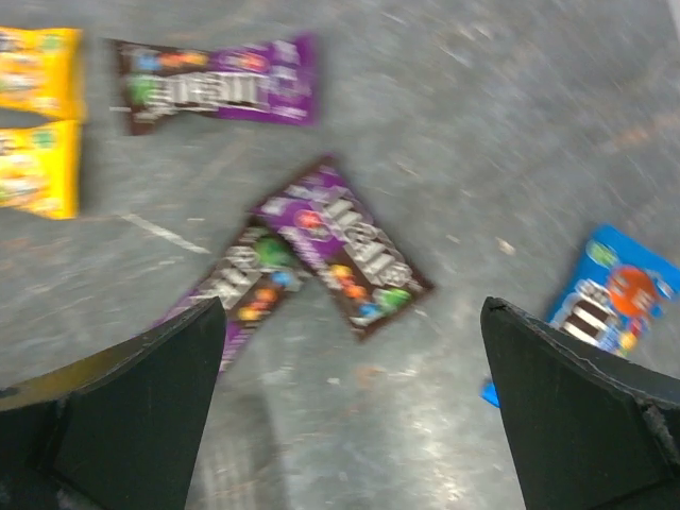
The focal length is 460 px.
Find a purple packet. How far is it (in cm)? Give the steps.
Position in the image: (248, 82)
Endpoints: (118, 87), (315, 80)
Size in pixels = √((315 - 118)² + (87 - 80)²) = 197 px
Real size ≈ 12.8 cm
Depth = focal length × real size / size in pixels = 460 × 12.8 / 197 = 29.9 cm
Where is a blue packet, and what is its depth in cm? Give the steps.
Position in the image: (626, 282)
Endpoints: (575, 271), (651, 319)
Size in pixels = √((651 - 575)² + (319 - 271)²) = 90 px
Real size ≈ 5.5 cm
Depth = focal length × real size / size in pixels = 460 × 5.5 / 90 = 28.1 cm
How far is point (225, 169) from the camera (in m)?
0.31
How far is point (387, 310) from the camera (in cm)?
29.2
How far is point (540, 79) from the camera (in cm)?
31.1
